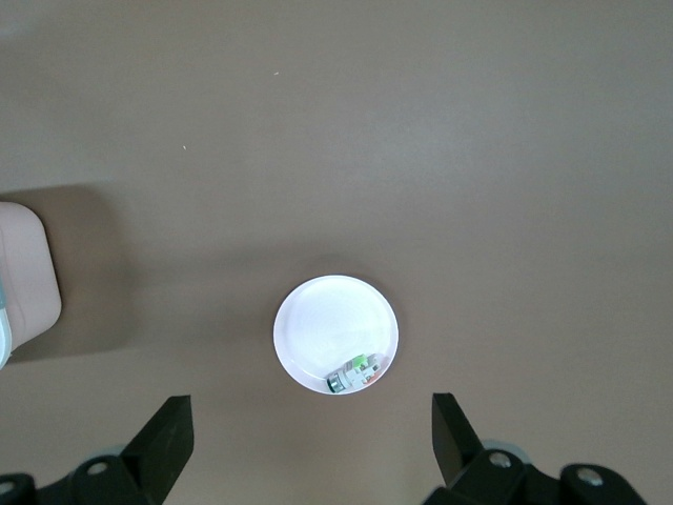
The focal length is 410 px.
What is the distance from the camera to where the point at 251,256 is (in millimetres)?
603

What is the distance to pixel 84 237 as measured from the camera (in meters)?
0.604

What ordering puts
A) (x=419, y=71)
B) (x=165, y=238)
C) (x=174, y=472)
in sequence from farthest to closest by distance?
(x=165, y=238) → (x=419, y=71) → (x=174, y=472)

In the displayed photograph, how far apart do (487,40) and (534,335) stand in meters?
0.428

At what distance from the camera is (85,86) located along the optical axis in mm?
571

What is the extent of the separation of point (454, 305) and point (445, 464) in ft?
1.638

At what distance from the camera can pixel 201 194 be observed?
0.591m

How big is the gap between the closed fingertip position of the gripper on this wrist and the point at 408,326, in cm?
46.7

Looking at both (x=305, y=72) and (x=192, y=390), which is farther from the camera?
(x=192, y=390)

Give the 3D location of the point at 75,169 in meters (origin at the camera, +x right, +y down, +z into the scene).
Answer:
(-0.385, -0.123, 0.589)

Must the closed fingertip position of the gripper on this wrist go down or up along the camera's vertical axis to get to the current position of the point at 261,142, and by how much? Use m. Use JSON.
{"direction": "up", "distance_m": 0.218}

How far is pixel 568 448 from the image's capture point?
2.092ft

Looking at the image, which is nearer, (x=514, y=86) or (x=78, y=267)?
(x=514, y=86)

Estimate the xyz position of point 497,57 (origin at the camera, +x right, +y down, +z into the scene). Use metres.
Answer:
(0.218, -0.270, 0.553)

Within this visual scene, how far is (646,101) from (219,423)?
786 mm

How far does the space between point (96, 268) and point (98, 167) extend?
151mm

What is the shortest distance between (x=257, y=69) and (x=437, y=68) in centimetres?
25.0

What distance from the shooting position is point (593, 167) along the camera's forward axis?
573 mm

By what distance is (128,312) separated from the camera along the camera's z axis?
620mm

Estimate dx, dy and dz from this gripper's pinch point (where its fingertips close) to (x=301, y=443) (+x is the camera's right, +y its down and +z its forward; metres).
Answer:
(-0.049, 0.242, 0.483)

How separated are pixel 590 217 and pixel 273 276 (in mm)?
469

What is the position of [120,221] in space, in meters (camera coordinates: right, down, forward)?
(-0.324, -0.049, 0.600)

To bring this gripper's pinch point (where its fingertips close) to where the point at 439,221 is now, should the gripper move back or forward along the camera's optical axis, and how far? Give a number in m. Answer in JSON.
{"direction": "forward", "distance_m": 0.425}

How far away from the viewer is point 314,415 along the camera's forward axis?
0.639m

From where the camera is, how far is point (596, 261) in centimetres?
59.2

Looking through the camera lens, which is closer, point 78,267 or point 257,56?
point 257,56

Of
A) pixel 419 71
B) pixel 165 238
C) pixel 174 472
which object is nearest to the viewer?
pixel 174 472
